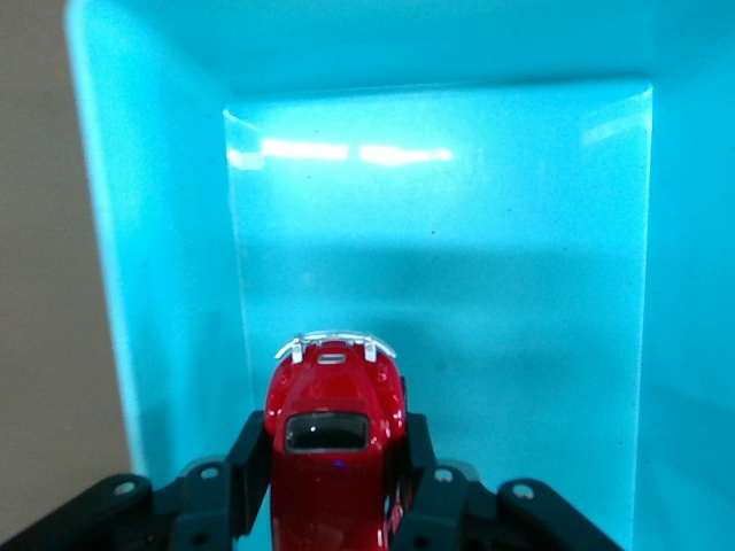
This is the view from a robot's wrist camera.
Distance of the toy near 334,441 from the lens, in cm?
About 12.2 cm.

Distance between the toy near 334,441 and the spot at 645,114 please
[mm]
About 225 mm.

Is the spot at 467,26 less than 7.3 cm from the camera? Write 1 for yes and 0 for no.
0

